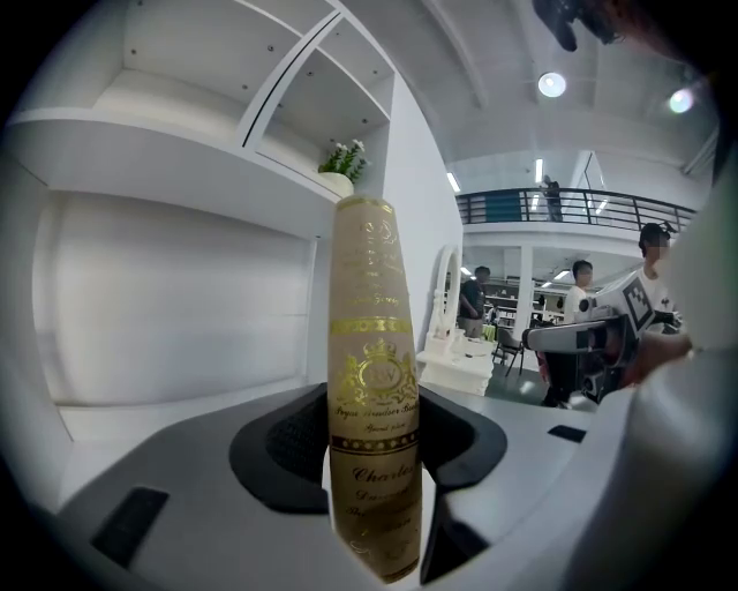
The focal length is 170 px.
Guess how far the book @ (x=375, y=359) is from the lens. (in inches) 2.8 in.
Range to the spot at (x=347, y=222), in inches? 3.9 in.
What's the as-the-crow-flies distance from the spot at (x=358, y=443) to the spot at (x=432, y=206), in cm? 140.4 cm.
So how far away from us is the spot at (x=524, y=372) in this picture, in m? 2.537 m.
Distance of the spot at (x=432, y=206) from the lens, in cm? 115.5 cm.
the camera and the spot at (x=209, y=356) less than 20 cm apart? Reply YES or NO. NO.
